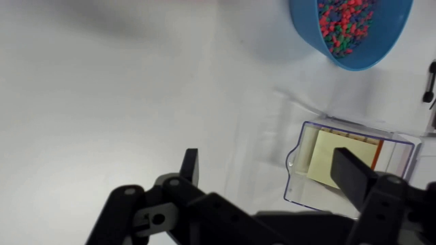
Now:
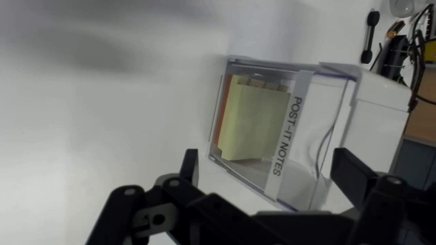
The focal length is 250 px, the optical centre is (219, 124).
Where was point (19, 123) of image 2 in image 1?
[227, 158]
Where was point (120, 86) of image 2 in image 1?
[269, 136]
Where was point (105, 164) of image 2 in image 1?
[255, 179]
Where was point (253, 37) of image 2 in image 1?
[342, 97]
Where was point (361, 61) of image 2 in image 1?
[423, 101]
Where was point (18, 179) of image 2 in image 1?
[221, 186]
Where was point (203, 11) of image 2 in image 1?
[315, 88]
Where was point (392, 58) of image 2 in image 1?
out of view
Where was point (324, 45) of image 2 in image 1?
[392, 94]
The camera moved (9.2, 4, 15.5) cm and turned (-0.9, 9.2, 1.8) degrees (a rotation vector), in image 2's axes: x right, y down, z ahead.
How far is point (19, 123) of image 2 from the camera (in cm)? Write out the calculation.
In image 1: (227, 158)
Lens distortion: small
Corrected for the turn = (227, 158) rotated by (0.9, -9.2, -1.8) degrees = (188, 155)
Parallax in x = 188 - 19 = 169 px
Pixels from centre = 188 - 219 = -31 px
Depth = (focal length · move right - pixels from centre · move ahead) / parallax = (250 · 9.2 - (-31) · 15.5) / 169 = (2300 - (-480.5)) / 169 = 2780.5 / 169 = 16.5 cm
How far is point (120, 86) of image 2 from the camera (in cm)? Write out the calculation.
In image 1: (269, 136)
Lens distortion: small
Corrected for the turn = (269, 136) rotated by (0.9, -9.2, -1.8) degrees = (228, 131)
Parallax in x = 228 - 120 = 108 px
Pixels from centre = 228 - 219 = 9 px
Depth = (focal length · move right - pixels from centre · move ahead) / parallax = (250 · 9.2 - 9 · 15.5) / 108 = (2300 - 139.5) / 108 = 2160.5 / 108 = 20.0 cm
